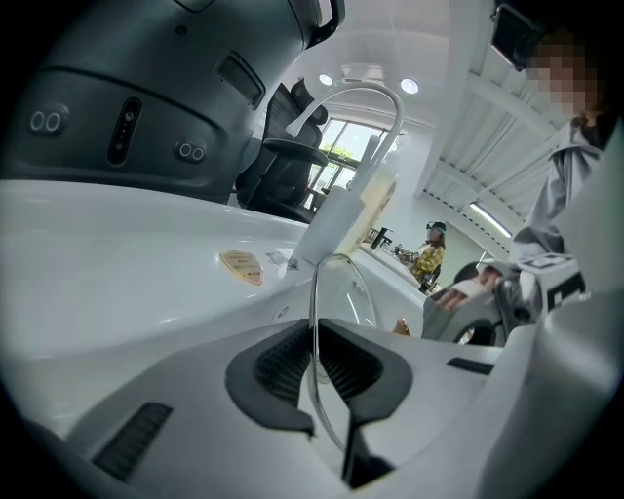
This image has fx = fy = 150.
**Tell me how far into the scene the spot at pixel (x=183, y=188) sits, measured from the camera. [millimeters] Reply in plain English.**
Relative to the camera, the spot at pixel (x=183, y=188) sits at a depth of 203 millimetres.

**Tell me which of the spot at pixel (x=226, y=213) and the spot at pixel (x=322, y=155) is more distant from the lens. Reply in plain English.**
Of the spot at pixel (x=226, y=213) and the spot at pixel (x=322, y=155), the more remote from the camera is the spot at pixel (x=322, y=155).

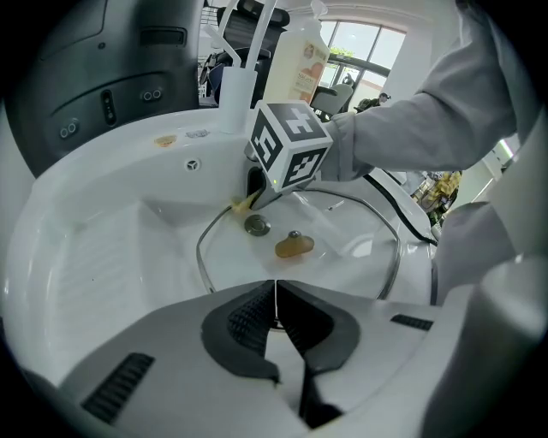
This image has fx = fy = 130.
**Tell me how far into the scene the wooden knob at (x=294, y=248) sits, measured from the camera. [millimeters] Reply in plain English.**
Relative to the camera, the wooden knob at (x=294, y=248) sits at a depth of 216 millimetres.

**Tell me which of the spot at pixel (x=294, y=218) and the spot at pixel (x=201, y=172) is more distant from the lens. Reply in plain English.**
Of the spot at pixel (x=294, y=218) and the spot at pixel (x=201, y=172), the more remote from the camera is the spot at pixel (x=294, y=218).

